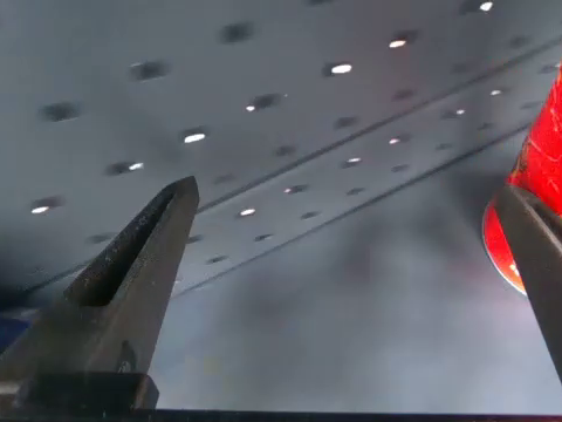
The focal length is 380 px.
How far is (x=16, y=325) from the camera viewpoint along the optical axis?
0.143 meters

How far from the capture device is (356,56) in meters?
0.124

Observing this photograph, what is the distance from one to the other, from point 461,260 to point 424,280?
0.067 feet

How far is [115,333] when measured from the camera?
7.9 cm

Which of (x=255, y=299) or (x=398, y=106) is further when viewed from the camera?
(x=255, y=299)

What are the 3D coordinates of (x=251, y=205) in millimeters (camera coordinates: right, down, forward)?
(-12, -2, 166)

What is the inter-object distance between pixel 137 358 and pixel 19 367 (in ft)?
0.080

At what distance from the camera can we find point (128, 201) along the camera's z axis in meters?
0.139

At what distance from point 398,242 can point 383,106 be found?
0.237ft

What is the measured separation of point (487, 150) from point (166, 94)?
16.6 centimetres

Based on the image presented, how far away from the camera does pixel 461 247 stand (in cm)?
17.9

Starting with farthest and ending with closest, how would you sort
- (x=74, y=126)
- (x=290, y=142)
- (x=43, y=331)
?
(x=290, y=142) → (x=74, y=126) → (x=43, y=331)

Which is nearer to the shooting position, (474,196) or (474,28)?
(474,28)

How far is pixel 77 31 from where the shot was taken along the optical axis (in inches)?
3.57

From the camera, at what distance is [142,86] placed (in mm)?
107

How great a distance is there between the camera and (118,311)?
0.265ft

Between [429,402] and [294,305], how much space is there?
7.1 cm

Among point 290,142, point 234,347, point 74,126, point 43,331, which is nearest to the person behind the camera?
point 43,331

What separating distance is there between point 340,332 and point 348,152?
0.262 feet

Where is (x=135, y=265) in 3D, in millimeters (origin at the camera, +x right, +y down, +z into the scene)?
(-33, 12, 91)

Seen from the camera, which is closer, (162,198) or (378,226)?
(162,198)

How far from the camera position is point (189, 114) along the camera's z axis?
11.9 centimetres

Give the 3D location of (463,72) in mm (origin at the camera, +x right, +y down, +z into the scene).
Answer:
(71, -54, 147)
